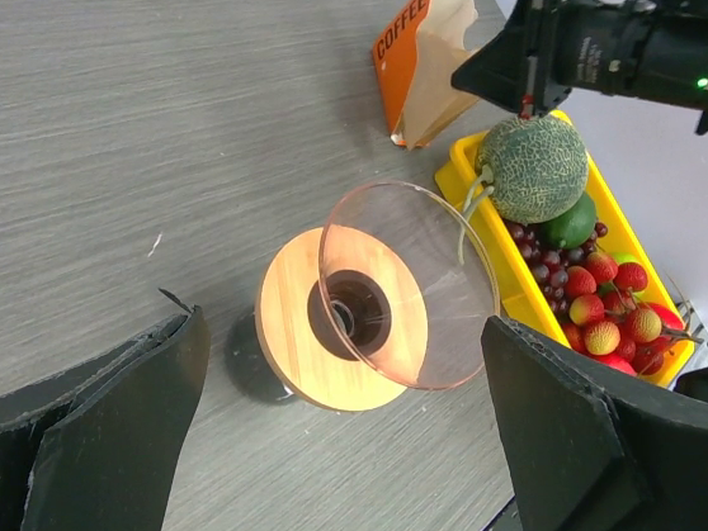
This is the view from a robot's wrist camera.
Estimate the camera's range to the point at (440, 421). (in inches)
19.4 inches

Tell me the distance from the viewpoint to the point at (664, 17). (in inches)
12.0 inches

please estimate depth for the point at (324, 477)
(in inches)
16.4 inches

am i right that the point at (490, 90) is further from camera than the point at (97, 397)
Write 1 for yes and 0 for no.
1

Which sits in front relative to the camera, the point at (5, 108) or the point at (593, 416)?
the point at (593, 416)

